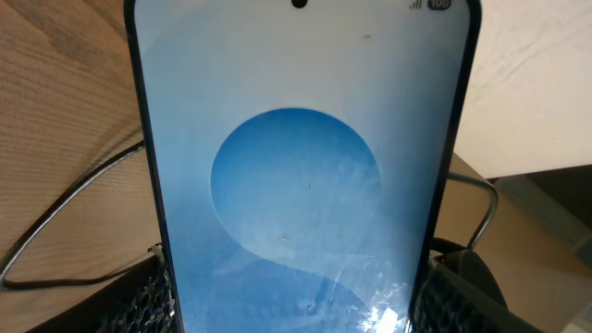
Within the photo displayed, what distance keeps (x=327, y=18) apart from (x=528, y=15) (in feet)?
1.47

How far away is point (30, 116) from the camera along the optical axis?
5.38 inches

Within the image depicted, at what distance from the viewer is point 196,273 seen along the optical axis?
90mm

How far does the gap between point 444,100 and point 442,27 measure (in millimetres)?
16

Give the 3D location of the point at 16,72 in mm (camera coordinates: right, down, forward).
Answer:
(-113, -38, 120)

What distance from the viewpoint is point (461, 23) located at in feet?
0.21

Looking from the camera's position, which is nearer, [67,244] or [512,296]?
[67,244]

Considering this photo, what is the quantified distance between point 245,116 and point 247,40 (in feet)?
0.06

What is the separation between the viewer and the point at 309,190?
80 millimetres

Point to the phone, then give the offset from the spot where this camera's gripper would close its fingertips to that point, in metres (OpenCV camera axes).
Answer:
[296,185], offset (0.001, -0.029, -0.016)

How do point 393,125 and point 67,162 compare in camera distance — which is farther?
point 67,162

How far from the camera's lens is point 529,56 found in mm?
423

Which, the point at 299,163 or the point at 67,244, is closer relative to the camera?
the point at 299,163

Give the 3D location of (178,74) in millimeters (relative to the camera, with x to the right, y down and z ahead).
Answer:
(-28, -22, 71)

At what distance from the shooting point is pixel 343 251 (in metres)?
0.09

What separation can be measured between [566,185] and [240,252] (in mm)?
939

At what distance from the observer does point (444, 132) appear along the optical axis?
7.3cm

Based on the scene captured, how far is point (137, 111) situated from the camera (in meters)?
0.18
